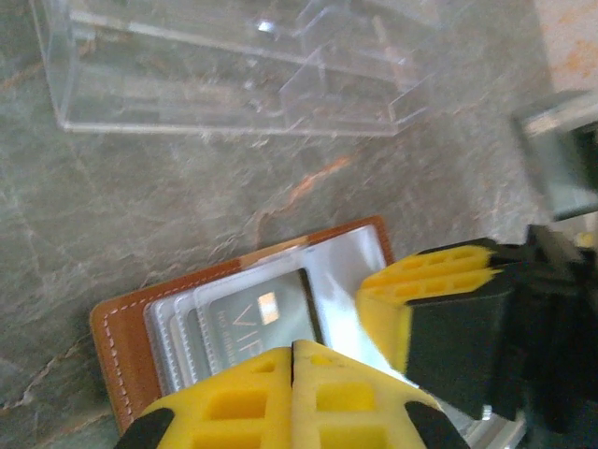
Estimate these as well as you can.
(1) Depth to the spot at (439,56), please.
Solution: about 315 millimeters
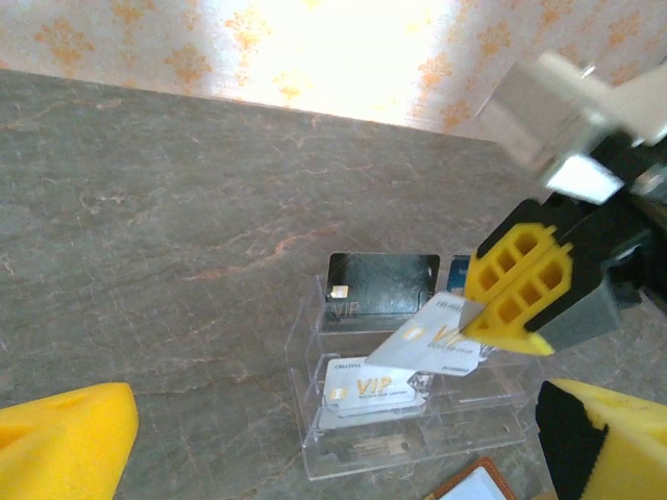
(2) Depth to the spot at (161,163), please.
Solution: about 449 millimeters
